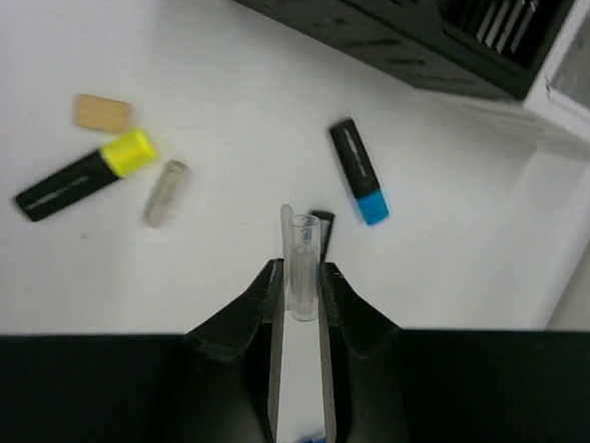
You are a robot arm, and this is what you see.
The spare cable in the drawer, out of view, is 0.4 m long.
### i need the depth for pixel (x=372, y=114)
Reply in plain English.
Somewhere near 14.0 in.

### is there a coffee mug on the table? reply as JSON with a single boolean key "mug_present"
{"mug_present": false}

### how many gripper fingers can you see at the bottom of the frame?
two

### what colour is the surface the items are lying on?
white

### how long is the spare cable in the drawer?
0.4 m

